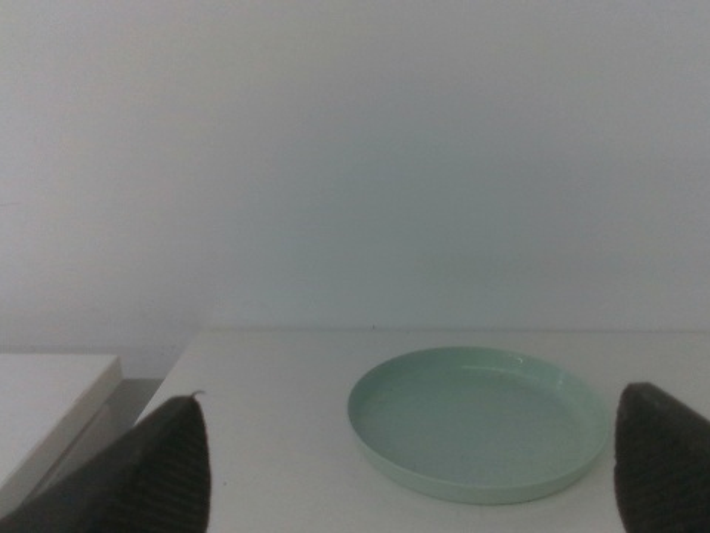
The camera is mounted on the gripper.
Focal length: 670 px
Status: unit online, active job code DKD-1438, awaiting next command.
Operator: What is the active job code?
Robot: The active job code is DKD-1438.
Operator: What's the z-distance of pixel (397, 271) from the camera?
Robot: Approximately 64.4 cm
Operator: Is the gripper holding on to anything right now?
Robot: No, nothing is held between the gripper's fingers.
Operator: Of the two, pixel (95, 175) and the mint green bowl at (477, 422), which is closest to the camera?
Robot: The mint green bowl at (477, 422)
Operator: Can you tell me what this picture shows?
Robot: A round, shallow, pale green tray or dish sits on a white surface in front of a plain pale wall, with two dark gripper fingers at the lower edges.
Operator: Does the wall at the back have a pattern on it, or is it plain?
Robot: The wall is plain, with no obvious pattern.
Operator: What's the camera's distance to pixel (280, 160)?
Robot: Approximately 61.6 cm
